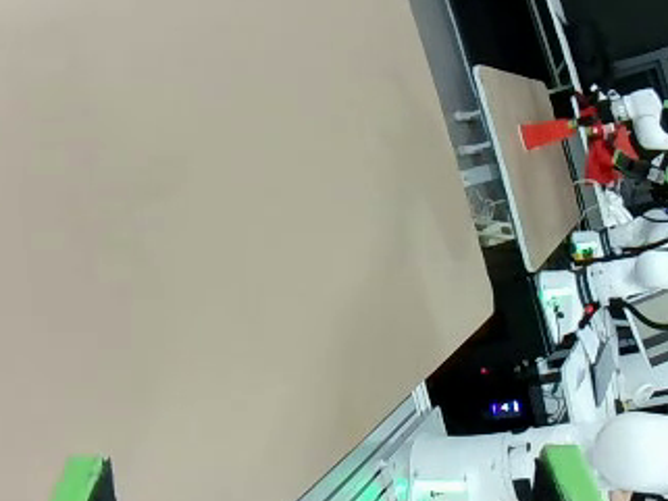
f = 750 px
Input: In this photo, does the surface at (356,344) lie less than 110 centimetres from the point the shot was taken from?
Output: Yes
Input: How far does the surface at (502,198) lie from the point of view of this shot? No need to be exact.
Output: 206 centimetres
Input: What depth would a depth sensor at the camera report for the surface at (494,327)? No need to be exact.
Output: 215 centimetres
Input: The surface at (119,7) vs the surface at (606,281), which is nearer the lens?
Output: The surface at (119,7)
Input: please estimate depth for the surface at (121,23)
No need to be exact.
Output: 54 centimetres
